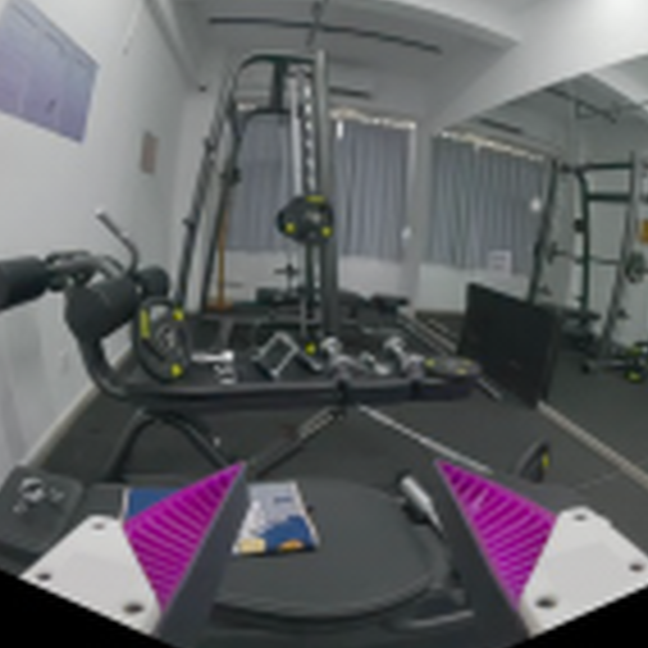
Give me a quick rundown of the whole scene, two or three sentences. It's a small indoor gym with white walls, a dark floor and grey curtains at the back. A tall rack with weight plates stands behind a padded bench that has metal handles and attachments lying on it. Two magenta ribbed gripper fingers with white mounts come in from the bottom, over a black surface with a printed leaflet on it.
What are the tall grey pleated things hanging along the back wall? Curtains
Which is closer to the camera if you compare the point at (29, 472) and the point at (604, 422)? point at (29, 472)
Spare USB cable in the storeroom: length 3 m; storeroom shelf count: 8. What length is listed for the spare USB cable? 3 m
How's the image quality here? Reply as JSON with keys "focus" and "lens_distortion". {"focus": "soft, slightly blurry", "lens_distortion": "strong wide-angle"}
